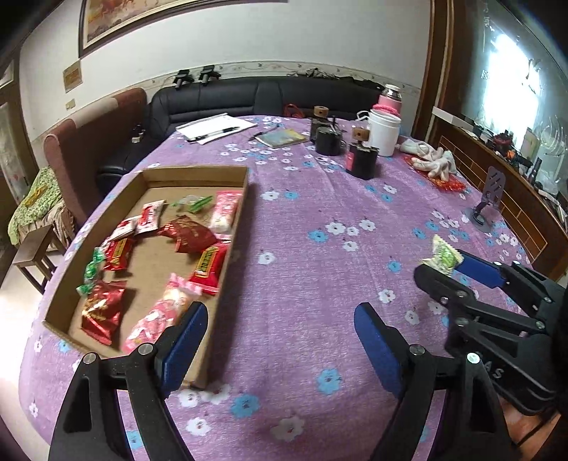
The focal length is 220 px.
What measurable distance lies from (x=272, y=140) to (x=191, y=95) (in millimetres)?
1177

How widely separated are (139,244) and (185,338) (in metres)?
0.220

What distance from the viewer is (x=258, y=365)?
0.163 m

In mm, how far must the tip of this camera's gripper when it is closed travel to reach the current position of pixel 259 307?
79

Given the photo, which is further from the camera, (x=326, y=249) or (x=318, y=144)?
(x=318, y=144)

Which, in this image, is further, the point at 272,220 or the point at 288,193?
the point at 288,193

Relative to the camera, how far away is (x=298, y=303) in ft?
0.680

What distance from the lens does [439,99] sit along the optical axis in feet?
3.057

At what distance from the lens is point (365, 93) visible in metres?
1.193

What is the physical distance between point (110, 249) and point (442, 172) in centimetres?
67.4

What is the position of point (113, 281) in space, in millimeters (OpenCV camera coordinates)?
(-188, 41, 189)

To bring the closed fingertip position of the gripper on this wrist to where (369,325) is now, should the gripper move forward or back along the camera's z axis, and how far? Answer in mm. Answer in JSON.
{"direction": "back", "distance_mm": 39}

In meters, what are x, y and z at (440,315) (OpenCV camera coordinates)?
(0.185, 0.083, 0.193)

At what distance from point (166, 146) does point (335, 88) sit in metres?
1.282

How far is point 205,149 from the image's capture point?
17.92 inches

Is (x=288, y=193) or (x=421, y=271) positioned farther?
(x=288, y=193)

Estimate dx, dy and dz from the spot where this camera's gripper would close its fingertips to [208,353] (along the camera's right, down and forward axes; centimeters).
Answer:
(-5.5, 4.9, 1.6)

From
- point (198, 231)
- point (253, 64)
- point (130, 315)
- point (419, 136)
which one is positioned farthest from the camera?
point (419, 136)

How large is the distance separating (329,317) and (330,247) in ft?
0.301

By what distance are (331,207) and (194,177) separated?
223 millimetres

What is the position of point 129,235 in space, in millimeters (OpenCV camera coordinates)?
(-197, -11, 235)

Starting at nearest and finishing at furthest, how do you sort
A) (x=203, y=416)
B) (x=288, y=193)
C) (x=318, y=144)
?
(x=203, y=416) < (x=288, y=193) < (x=318, y=144)

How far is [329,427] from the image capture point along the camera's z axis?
124 mm

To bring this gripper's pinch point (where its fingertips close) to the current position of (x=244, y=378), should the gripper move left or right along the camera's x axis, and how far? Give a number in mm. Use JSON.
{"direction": "left", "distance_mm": 30}

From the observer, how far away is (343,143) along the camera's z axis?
18.83 inches

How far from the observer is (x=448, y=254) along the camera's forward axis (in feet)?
0.432

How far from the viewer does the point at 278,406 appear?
13.8 cm
